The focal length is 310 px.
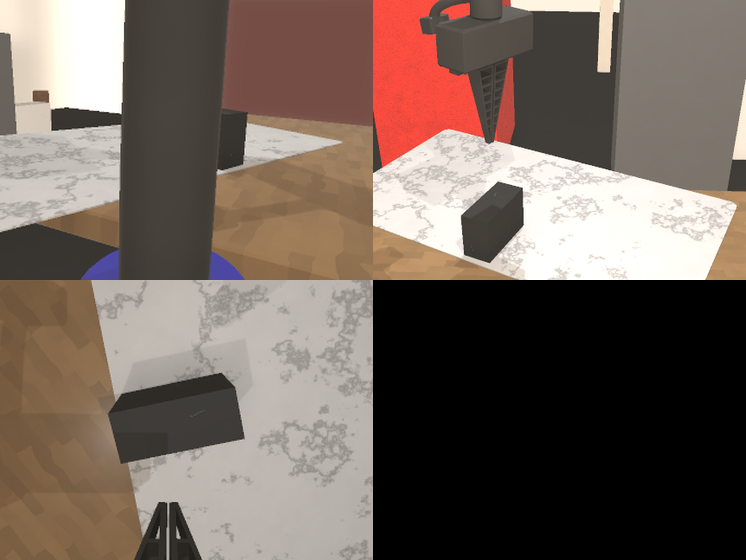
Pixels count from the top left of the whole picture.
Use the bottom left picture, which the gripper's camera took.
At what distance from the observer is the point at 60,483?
365 mm

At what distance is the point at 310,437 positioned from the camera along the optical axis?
1.178 ft

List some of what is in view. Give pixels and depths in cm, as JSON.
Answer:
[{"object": "block", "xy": [175, 418], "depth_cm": 26.6}]

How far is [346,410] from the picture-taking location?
0.351 meters

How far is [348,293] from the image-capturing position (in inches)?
12.24

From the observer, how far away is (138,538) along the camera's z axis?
39.1cm

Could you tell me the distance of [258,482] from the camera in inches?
14.69

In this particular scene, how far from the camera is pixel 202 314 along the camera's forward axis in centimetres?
31.0

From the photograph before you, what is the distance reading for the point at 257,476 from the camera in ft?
1.217
